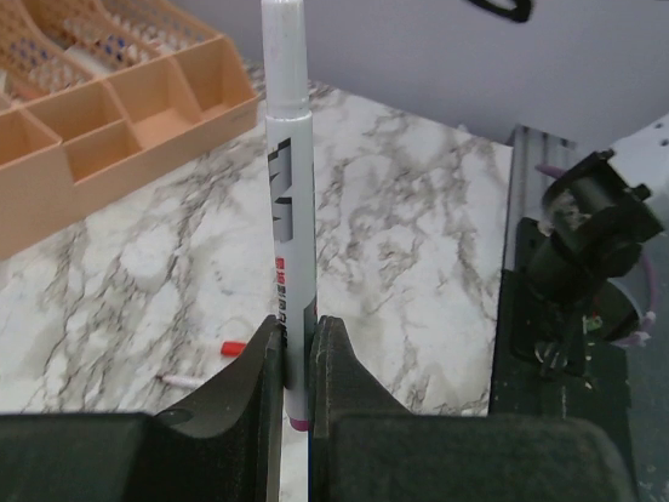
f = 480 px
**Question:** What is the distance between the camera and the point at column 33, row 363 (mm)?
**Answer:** About 351 mm

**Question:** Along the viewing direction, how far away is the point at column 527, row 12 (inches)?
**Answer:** About 23.7 in

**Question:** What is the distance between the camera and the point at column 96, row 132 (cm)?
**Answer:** About 44.4 cm

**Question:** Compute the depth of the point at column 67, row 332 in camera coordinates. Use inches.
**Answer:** About 14.6 in

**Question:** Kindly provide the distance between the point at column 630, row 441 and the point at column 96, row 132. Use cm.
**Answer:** About 55.1 cm

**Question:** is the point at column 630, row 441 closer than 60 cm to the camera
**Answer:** Yes

